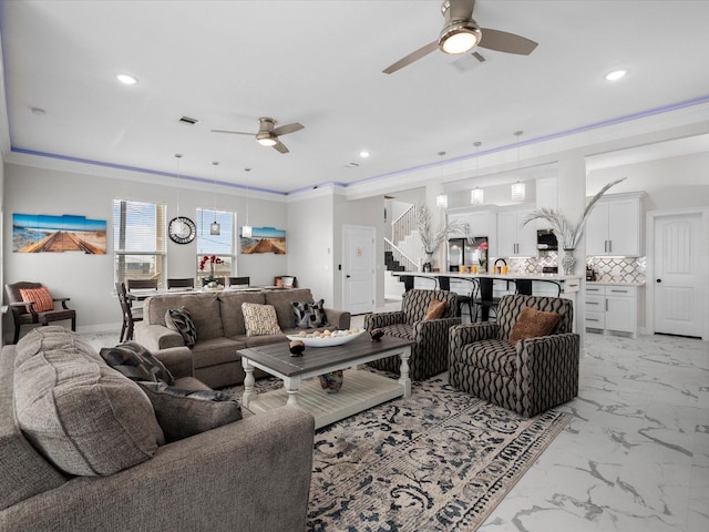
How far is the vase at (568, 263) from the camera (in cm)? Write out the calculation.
Opposite edges: (569, 248), (569, 275)
Actual span ≈ 34.8 cm
Span in the image = 275 - 248 = 27 px
Focal length ≈ 370 px
Distance from the camera = focal length * actual span / span in the image = 370 * 34.8 / 27 = 476.9 cm
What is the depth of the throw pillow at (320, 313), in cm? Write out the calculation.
Opposite edges: (316, 301), (320, 327)
Actual span ≈ 31.1 cm
Span in the image = sqrt((320 - 316)^2 + (327 - 301)^2) = 26 px
Distance from the camera = focal length * actual span / span in the image = 370 * 31.1 / 26 = 442.6 cm
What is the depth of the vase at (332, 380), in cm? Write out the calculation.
Opposite edges: (319, 381), (343, 381)
Actual span ≈ 20.2 cm
Span in the image = 343 - 319 = 24 px
Distance from the camera = focal length * actual span / span in the image = 370 * 20.2 / 24 = 311.4 cm
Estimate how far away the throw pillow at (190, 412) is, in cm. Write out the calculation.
Opposite edges: (139, 386), (240, 405)
Actual span ≈ 37.1 cm
Span in the image = sqrt((240 - 139)^2 + (405 - 386)^2) = 103 px
Distance from the camera = focal length * actual span / span in the image = 370 * 37.1 / 103 = 133.3 cm
